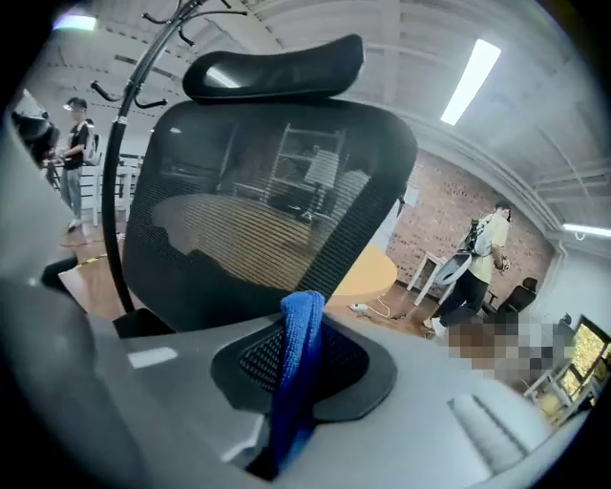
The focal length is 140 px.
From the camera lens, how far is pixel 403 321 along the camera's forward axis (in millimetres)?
1449

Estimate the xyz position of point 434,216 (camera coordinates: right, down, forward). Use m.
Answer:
(2.119, -0.433, 1.929)

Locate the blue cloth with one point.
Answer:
(296, 392)

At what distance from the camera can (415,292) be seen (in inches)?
84.38

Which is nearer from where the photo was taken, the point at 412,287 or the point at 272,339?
the point at 272,339

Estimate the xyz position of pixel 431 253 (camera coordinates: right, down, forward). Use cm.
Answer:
(208.3, 19.2, 200.1)

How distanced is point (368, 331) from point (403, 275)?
278.8 centimetres

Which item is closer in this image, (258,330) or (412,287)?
(258,330)

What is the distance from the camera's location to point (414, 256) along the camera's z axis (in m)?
2.140

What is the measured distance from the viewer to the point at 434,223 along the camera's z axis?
1.944 meters

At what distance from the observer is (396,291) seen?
81.20 inches

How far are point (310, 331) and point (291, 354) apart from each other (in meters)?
0.019

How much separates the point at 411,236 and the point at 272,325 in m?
2.720

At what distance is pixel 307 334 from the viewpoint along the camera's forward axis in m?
0.080

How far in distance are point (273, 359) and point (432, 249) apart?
2893 mm

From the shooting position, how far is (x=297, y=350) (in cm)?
7.6

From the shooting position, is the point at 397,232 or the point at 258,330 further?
the point at 397,232

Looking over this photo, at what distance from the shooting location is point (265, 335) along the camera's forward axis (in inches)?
2.55
